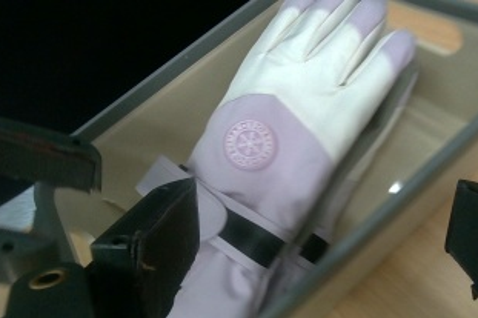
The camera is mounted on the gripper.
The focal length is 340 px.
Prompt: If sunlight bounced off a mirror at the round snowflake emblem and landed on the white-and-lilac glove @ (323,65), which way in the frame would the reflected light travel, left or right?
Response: right

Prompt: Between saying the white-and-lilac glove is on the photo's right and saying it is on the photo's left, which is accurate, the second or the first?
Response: the first

